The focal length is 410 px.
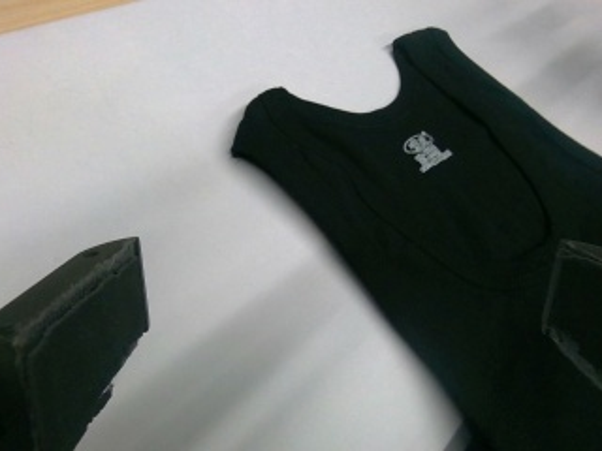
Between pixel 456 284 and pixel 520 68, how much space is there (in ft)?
0.729

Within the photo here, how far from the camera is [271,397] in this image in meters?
0.161

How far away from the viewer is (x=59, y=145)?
19.3 cm

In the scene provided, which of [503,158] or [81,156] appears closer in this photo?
[81,156]

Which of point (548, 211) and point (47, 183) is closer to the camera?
point (47, 183)

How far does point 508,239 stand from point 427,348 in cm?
8.9

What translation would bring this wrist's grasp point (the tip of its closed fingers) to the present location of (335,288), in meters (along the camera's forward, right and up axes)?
(0.078, 0.005, -0.022)

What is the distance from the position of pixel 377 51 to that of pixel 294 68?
0.070 meters

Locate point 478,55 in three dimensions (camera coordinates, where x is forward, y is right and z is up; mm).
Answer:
(320, 141, 135)

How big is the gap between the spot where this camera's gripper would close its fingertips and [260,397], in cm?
8.1

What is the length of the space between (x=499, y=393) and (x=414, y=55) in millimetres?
227

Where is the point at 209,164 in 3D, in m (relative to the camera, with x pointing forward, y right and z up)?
(0.207, -0.046, 0.031)

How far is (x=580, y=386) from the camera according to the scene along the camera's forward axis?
0.193 meters

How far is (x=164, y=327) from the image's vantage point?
0.540 ft

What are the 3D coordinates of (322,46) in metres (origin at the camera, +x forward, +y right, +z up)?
(0.277, 0.015, 0.122)

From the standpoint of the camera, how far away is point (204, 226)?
0.190m

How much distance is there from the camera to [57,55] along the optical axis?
0.218 metres

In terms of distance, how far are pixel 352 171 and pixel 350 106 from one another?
2.16 inches

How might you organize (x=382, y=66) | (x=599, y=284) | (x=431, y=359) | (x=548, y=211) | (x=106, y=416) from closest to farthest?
1. (x=599, y=284)
2. (x=106, y=416)
3. (x=431, y=359)
4. (x=548, y=211)
5. (x=382, y=66)

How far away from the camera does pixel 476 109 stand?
0.280 meters

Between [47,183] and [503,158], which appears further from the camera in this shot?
[503,158]

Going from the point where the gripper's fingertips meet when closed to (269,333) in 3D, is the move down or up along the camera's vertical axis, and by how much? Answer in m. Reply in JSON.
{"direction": "down", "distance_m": 0.038}

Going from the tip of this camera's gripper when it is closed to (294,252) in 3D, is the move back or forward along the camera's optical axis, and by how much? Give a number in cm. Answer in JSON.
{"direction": "forward", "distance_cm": 8.2}

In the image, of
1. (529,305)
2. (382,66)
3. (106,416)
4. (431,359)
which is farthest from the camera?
(382,66)

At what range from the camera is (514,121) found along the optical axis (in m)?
0.283

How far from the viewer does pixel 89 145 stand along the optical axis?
196mm

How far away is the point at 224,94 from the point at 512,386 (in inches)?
8.28
